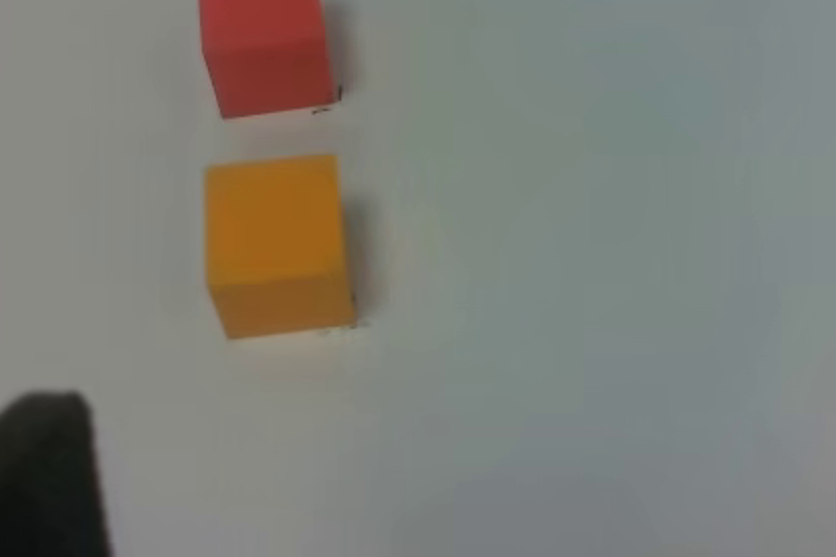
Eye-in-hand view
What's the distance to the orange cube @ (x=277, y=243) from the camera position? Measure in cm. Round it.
35 cm

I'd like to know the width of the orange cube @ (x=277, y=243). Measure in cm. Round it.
4 cm

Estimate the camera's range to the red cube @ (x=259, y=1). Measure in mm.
403 mm

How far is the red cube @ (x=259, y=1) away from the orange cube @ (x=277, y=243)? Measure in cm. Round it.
9 cm

